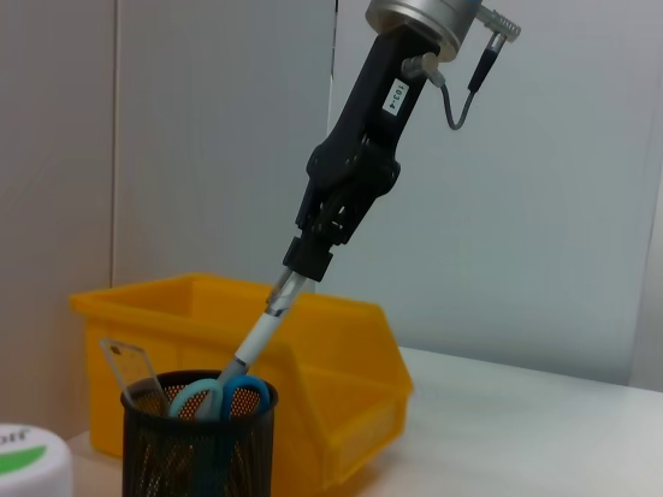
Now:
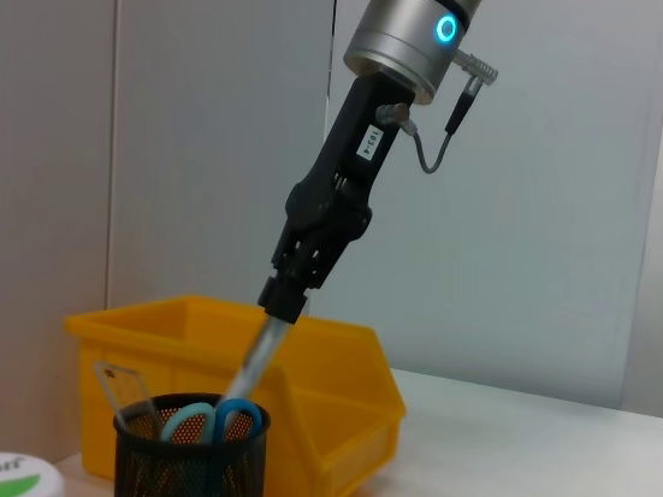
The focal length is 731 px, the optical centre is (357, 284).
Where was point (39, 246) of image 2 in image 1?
[42, 223]
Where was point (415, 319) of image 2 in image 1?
[422, 297]
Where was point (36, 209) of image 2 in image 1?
[39, 186]
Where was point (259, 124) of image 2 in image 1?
[263, 100]
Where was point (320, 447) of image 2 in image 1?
[328, 424]
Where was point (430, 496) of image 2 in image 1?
[438, 472]
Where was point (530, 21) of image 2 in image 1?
out of view
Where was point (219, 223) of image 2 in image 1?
[224, 200]
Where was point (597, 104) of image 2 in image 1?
[606, 76]
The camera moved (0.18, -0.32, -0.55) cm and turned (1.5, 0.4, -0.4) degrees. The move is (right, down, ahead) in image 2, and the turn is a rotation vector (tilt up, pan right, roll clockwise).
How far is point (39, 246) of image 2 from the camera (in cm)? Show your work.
Match in image 1: (42, 223)
Lens distortion: small
With the camera's turn undone = (42, 223) rotated by (-1.5, -0.4, 0.4) degrees = (37, 240)
Disparity in y = 240 - 246 = -6 px, too small to triangulate
Depth by eye ≈ 52.5 cm
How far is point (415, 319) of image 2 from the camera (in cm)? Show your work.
Match in image 1: (422, 297)
Lens distortion: small
With the camera's turn undone = (422, 297) rotated by (-1.5, -0.4, 0.4) degrees = (417, 317)
Disparity in x = 417 - 415 = 2 px, too small to triangulate
Depth by eye ≈ 95.1 cm
